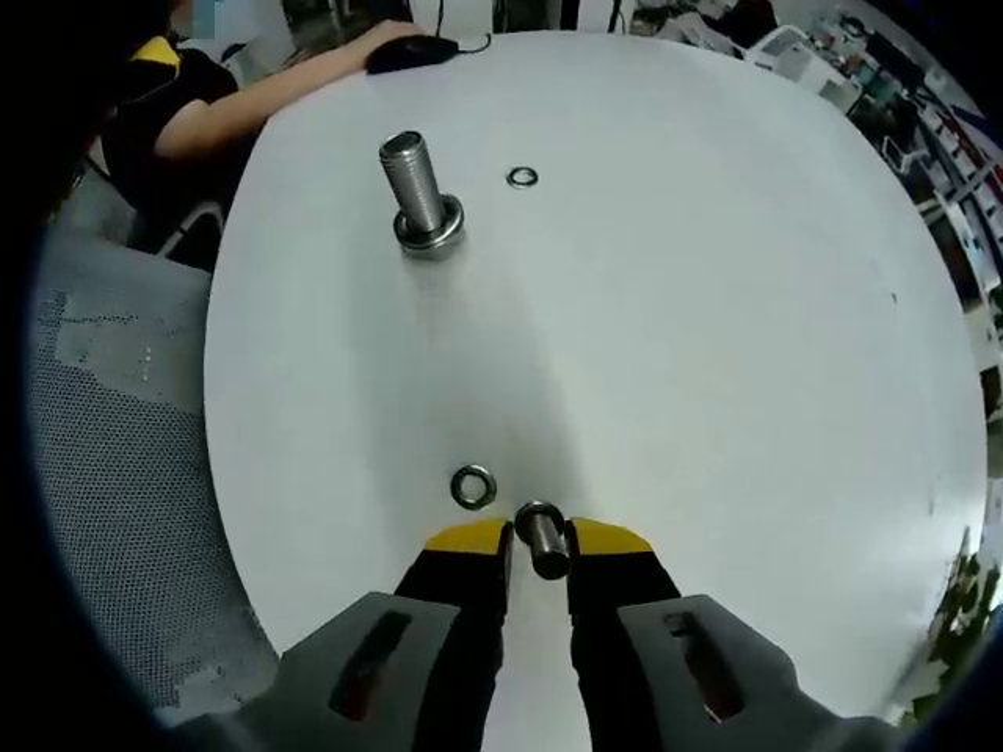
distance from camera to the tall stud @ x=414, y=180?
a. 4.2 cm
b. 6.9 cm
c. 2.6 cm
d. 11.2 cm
d
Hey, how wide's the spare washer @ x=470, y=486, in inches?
0.8 in
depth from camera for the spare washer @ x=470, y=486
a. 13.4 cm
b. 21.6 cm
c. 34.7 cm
a
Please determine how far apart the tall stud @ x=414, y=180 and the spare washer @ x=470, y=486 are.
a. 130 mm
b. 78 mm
a
